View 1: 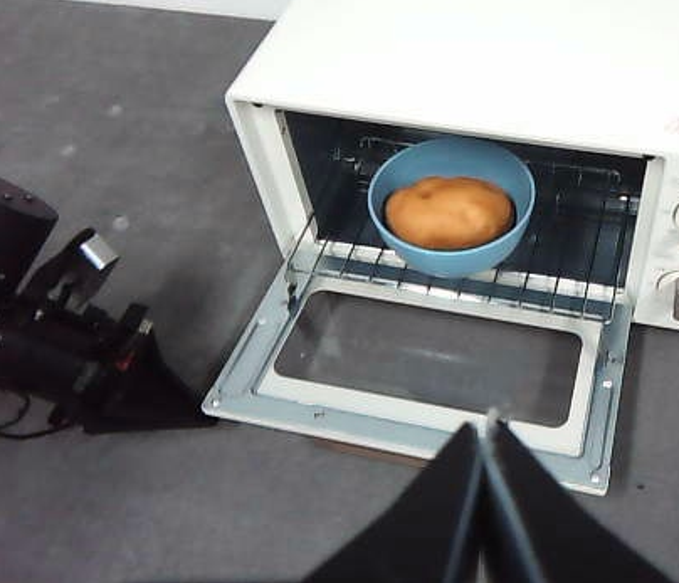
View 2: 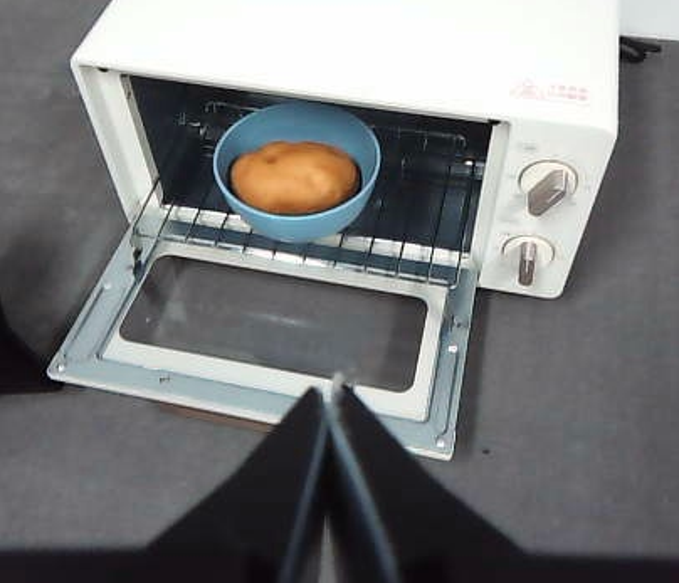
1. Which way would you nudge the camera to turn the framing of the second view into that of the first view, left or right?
left
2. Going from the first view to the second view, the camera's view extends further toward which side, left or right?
right
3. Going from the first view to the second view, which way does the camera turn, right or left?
right
